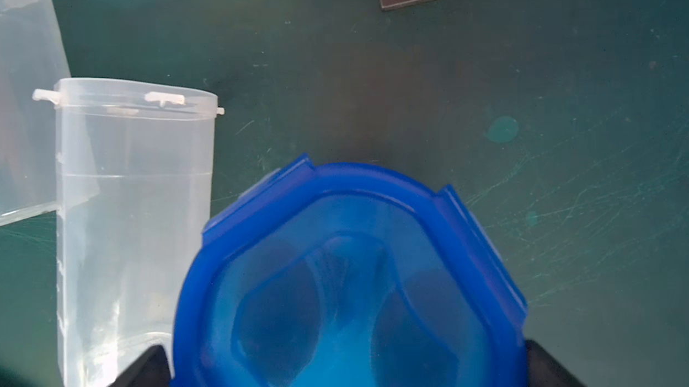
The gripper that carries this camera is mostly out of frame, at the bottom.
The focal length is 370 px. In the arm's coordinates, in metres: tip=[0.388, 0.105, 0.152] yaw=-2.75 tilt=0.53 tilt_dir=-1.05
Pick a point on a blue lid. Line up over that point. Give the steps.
Blue lid: at (352, 360)
Going straight down, the gripper lands at: (335, 367)
Error right in the picture ~ 0.005 m
Error up in the picture ~ 0.002 m
Picture right, in the arm's axes = (cos(yaw), sin(yaw)) = (cos(-2.75), sin(-2.75)) = (-0.924, -0.382)
Picture up, in the arm's axes = (-sin(yaw), cos(yaw)) = (0.382, -0.924)
Move = error right * picture right + error up * picture up = 0.005 * (-0.924, -0.382) + 0.002 * (0.382, -0.924) = (-0.004, -0.004) m
Goal = tip + move = (0.388, 0.105) + (-0.004, -0.004) = (0.384, 0.101) m
Distance to move = sqrt((-0.004)**2 + (-0.004)**2) = 0.006 m
Lined up already (within 0.02 m)? 0.006 < 0.02, so yes
